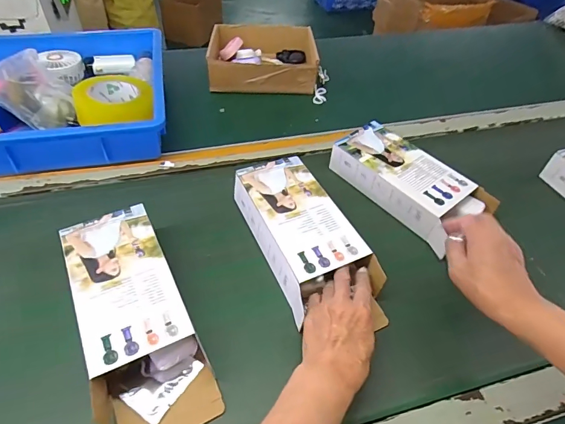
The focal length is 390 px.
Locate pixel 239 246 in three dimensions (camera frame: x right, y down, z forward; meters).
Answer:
(-0.057, 0.045, 0.516)

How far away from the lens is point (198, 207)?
0.56 m

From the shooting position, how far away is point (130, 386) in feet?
1.27

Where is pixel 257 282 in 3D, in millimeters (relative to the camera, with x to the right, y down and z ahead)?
(-31, 88, 479)

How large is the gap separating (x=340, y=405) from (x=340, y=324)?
0.08m

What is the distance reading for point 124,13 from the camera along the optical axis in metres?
2.04

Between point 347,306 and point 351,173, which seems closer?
point 347,306

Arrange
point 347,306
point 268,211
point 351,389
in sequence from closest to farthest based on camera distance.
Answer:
point 351,389
point 347,306
point 268,211

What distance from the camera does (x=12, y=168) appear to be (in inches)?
21.60

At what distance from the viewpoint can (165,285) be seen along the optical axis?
0.41 m

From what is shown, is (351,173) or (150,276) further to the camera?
(351,173)

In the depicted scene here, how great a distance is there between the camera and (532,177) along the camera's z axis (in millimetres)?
640

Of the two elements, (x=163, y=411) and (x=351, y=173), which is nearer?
(x=163, y=411)

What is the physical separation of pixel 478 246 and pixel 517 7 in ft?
8.19

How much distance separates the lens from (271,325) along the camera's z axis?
44.5 centimetres

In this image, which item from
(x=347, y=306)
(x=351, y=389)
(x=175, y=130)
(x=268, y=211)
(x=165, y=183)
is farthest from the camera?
(x=175, y=130)

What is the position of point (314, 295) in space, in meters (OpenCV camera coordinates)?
(0.036, 0.093, 0.437)

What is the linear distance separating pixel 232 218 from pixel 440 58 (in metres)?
0.68

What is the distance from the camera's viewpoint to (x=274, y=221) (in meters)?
0.47

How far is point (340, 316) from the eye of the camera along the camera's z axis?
1.274 feet

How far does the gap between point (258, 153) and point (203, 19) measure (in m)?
2.06

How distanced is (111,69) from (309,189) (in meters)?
0.51

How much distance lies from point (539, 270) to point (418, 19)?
1.83 metres
